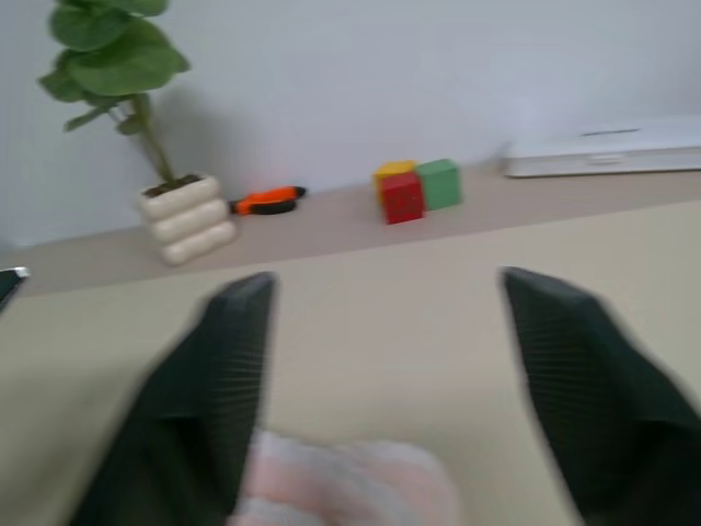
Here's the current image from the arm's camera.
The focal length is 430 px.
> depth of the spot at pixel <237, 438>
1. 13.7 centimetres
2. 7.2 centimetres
2
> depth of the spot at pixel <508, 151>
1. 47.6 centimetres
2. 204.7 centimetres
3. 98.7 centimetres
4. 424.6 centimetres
1
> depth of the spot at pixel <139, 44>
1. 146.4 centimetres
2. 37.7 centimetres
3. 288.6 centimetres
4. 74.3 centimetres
2
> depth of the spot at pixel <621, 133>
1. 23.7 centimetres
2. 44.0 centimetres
2
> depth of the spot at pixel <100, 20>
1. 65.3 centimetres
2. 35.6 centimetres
2
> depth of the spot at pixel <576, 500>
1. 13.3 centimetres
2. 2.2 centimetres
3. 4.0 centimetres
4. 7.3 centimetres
4
